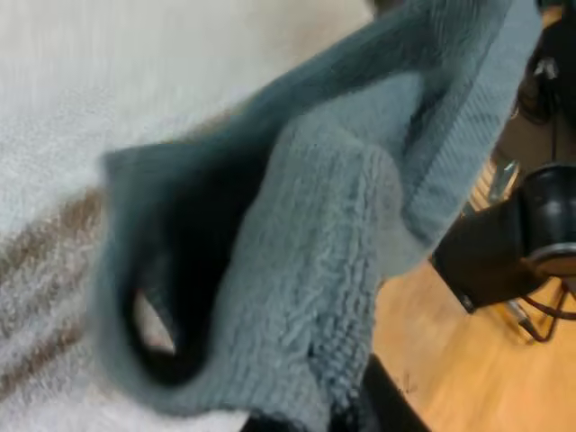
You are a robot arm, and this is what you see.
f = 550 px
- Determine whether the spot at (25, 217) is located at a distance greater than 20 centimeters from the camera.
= Yep.
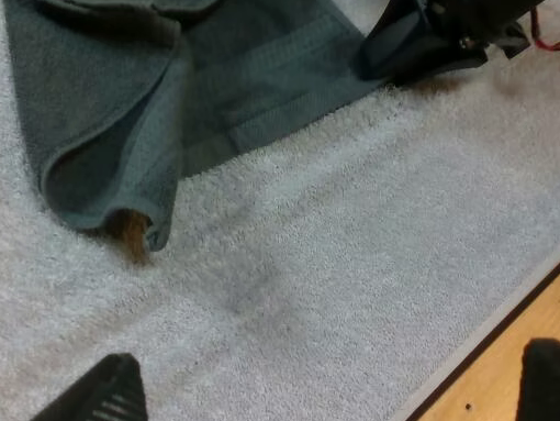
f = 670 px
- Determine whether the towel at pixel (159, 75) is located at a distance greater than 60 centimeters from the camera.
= Nope.
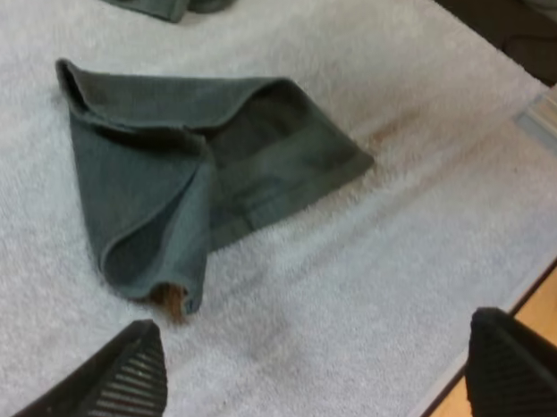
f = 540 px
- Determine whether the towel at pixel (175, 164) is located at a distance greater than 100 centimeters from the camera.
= Nope.
